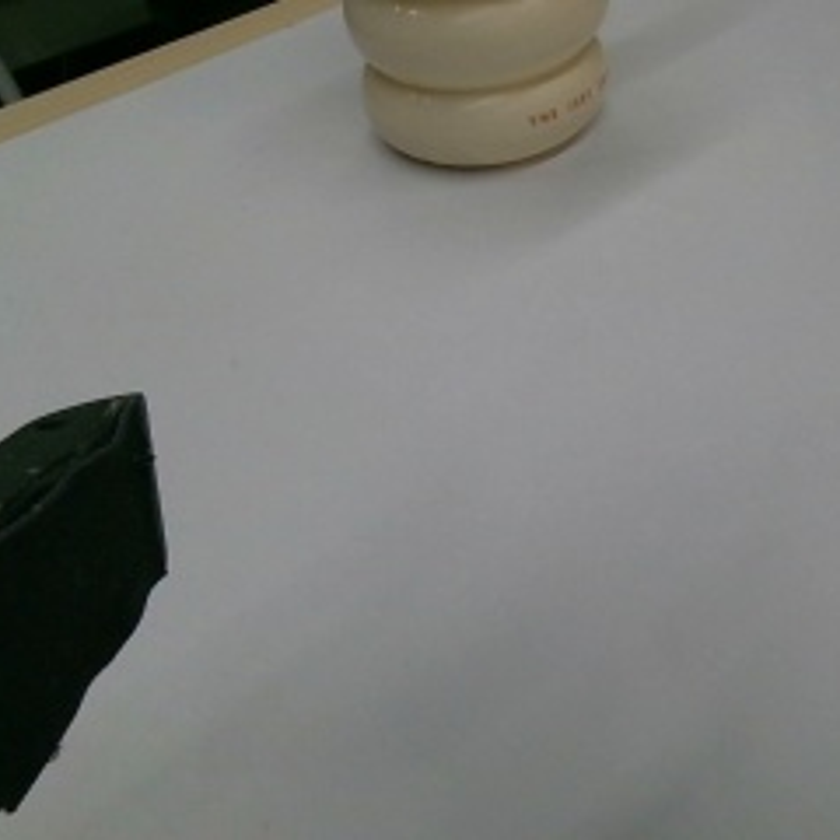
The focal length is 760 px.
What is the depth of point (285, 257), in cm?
28.2
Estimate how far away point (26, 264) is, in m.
0.296
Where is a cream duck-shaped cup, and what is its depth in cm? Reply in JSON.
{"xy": [488, 68], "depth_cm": 27.0}
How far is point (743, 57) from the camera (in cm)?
35.1
